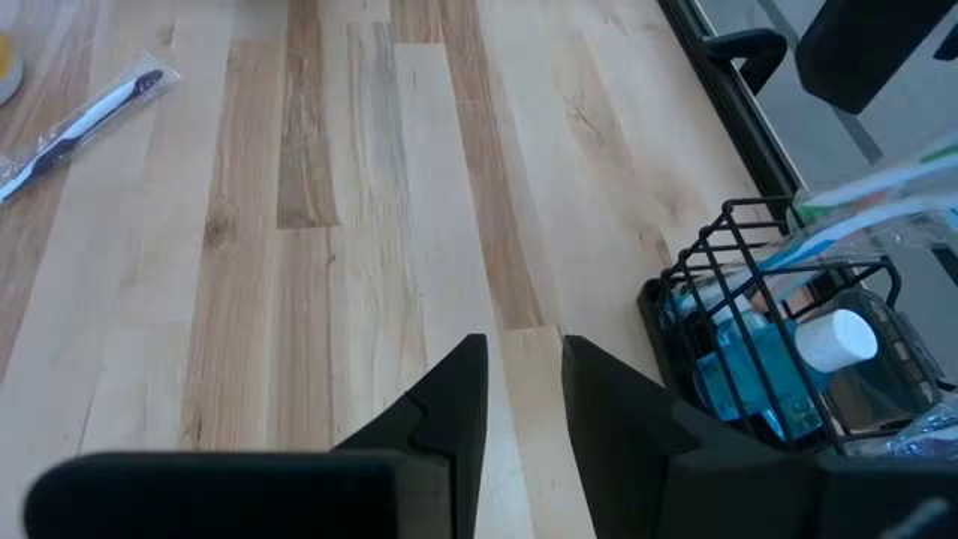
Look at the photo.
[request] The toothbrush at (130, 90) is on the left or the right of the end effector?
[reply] left
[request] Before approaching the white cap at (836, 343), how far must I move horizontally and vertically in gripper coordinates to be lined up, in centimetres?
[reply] right: 14.0, down: 4.5
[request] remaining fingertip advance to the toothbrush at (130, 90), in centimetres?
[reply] 27.7
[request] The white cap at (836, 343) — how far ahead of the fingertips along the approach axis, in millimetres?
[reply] 84
